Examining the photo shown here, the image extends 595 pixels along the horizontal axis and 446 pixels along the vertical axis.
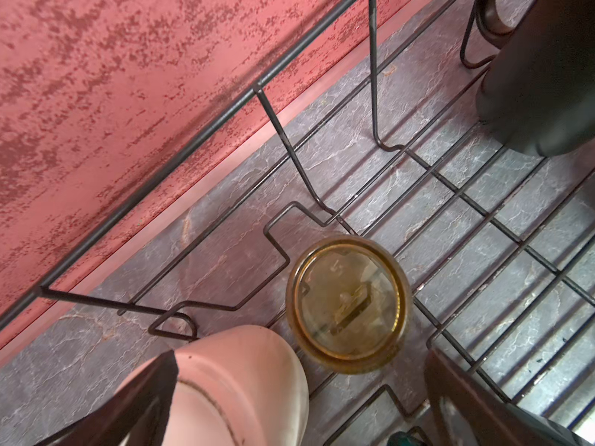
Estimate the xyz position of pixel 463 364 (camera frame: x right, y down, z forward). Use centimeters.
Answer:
(11.8, 9.4, 17.6)

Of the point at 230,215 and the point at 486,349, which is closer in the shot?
the point at 486,349

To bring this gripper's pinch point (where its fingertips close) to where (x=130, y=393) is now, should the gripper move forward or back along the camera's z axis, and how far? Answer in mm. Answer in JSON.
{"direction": "back", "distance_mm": 21}

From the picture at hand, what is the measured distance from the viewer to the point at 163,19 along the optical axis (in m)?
0.15

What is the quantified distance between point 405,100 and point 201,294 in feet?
0.83

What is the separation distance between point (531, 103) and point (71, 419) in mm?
418

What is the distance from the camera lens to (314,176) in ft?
0.77

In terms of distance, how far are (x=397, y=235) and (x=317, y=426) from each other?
0.15 meters

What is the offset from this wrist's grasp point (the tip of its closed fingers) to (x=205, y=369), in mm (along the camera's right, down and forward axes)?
(-38, 6, 9)

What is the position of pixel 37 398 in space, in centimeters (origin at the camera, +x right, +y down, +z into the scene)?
(-24.0, 15.2, 23.4)

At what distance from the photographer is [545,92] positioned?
141mm

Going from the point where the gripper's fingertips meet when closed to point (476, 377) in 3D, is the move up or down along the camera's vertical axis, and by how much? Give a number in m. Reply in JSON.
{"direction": "down", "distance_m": 0.050}

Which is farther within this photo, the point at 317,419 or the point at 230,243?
the point at 230,243

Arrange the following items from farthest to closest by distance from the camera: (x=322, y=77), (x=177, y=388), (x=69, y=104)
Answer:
(x=322, y=77), (x=69, y=104), (x=177, y=388)

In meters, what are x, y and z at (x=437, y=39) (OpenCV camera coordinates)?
(0.138, -0.170, 0.245)

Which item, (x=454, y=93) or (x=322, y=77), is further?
(x=322, y=77)

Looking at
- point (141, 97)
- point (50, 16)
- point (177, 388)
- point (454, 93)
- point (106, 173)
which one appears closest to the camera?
point (177, 388)

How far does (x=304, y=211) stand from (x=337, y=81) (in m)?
0.14

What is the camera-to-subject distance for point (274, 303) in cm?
21.2

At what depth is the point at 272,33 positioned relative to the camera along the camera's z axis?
0.683 ft

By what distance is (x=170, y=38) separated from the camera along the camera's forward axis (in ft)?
0.54

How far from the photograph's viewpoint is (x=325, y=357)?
0.10 metres

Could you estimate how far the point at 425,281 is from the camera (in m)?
0.19

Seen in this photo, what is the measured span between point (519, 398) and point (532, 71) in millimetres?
191

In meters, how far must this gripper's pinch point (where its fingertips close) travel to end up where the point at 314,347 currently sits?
0.01

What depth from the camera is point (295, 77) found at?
25.8 cm

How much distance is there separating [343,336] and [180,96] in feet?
0.66
